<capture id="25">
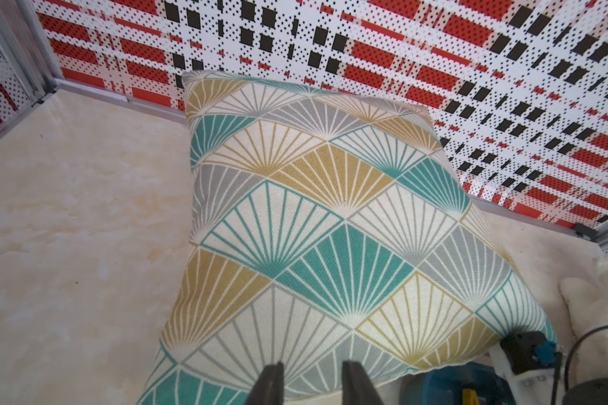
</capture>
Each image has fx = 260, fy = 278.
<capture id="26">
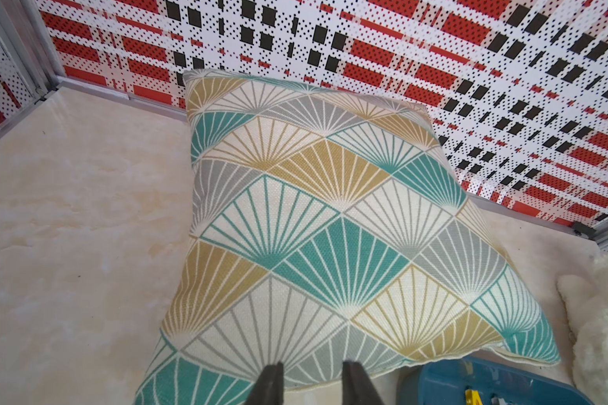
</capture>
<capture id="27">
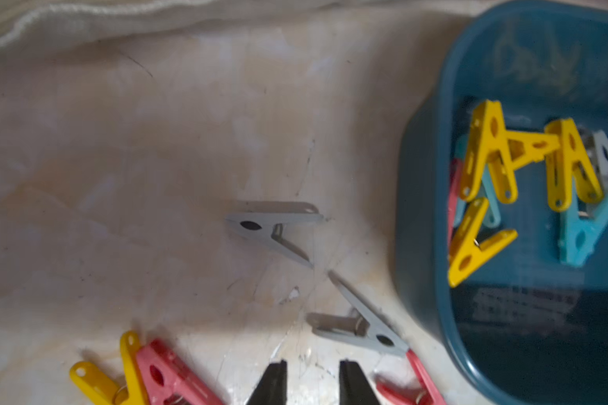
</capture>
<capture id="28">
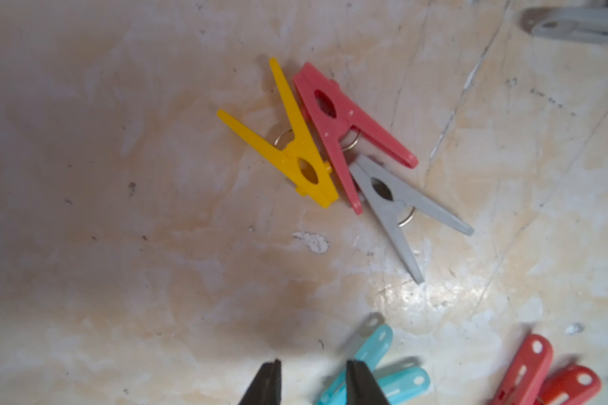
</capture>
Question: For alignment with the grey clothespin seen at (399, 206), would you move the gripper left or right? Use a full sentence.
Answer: To line up with the grey clothespin seen at (399, 206), the gripper must shift right.

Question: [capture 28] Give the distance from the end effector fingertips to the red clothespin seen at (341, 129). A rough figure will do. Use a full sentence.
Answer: Distance from the claw tips to the red clothespin seen at (341, 129) is estimated at 9 cm.

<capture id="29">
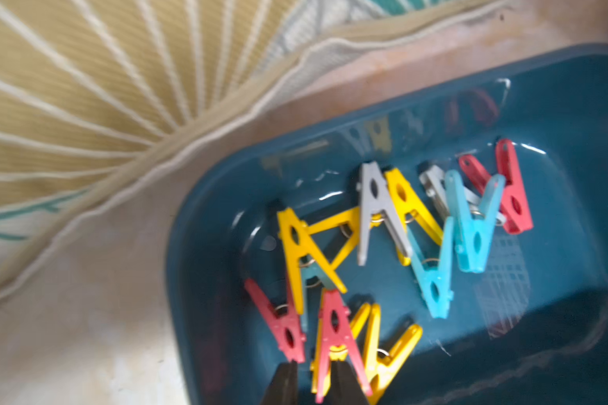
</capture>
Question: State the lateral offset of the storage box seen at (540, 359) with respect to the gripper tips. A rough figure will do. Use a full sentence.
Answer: Measured left/right from the fingertips, the storage box seen at (540, 359) sits 14 cm to the right.

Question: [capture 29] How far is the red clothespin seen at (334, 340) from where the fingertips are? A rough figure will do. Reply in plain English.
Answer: Distance from the fingertips to the red clothespin seen at (334, 340): 5 cm.

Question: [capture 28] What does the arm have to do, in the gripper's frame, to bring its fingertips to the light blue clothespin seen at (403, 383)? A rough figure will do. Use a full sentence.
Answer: Reaching the light blue clothespin seen at (403, 383) means the fingers travel 4 cm to the right, 3 cm down and 2 cm forward.

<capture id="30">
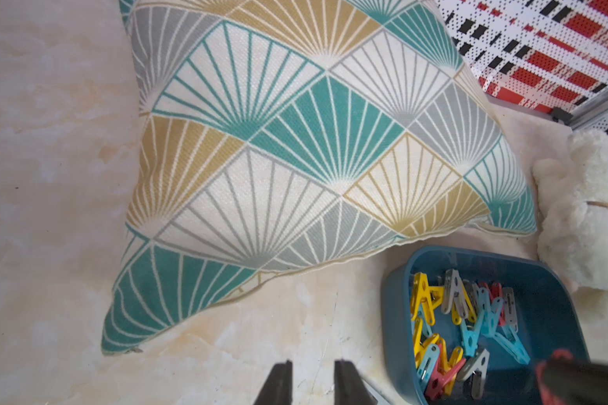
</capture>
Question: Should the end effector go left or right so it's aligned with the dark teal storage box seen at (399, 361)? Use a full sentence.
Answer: The lateral correction needed for the dark teal storage box seen at (399, 361) is to the right.

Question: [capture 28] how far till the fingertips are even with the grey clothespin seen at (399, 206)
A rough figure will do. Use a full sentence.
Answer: Along the tool axis, the grey clothespin seen at (399, 206) sits beyond the tool tip by 3 cm.

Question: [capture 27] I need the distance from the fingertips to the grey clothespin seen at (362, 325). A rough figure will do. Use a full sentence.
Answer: The gap between the jaw tips and the grey clothespin seen at (362, 325) is about 7 cm.

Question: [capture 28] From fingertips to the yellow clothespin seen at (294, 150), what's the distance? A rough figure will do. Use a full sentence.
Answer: The yellow clothespin seen at (294, 150) is located 8 cm from the end effector's fingertips.

